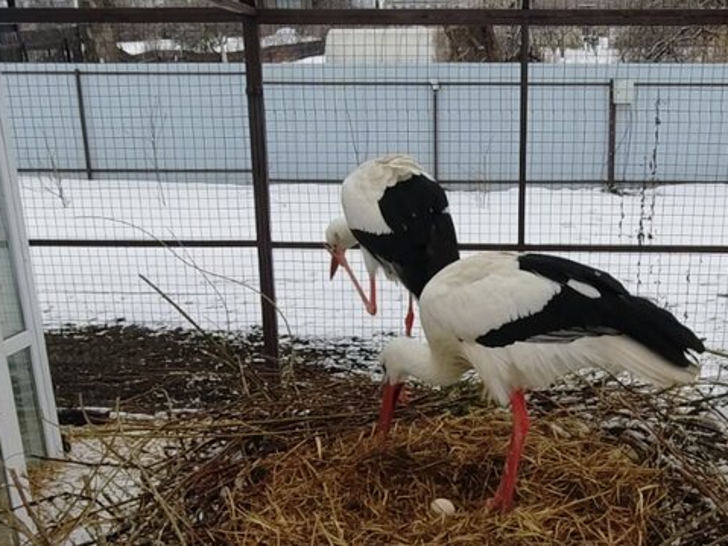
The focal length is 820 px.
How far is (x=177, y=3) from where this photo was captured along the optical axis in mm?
5036

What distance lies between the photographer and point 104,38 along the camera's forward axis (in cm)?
861

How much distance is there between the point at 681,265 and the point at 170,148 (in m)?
5.07

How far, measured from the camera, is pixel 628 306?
2215 mm

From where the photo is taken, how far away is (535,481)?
7.54ft

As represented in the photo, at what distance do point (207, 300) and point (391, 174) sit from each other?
3396mm

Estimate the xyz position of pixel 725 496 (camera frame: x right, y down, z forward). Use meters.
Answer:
(0.92, 0.56, 1.93)

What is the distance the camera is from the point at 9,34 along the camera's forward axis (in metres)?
7.03

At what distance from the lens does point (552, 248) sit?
4.54 m

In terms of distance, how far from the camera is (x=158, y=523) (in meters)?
2.09

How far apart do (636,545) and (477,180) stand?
17.9 feet

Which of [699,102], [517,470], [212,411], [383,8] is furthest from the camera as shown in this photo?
[699,102]

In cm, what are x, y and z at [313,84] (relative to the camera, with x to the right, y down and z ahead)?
(-38, -154, 713)

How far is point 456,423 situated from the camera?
2732mm

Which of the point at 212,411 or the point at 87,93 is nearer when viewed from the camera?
the point at 212,411

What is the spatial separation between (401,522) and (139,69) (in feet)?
22.3

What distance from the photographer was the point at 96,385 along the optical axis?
225 inches

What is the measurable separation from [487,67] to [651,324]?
6078mm

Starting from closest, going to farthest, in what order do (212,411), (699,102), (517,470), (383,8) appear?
(517,470) → (212,411) → (383,8) → (699,102)

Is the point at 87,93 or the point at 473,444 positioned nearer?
the point at 473,444

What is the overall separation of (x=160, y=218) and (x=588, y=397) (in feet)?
19.3

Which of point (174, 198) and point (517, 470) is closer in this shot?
point (517, 470)

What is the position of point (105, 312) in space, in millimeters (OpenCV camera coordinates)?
(-2174, 369, 7322)
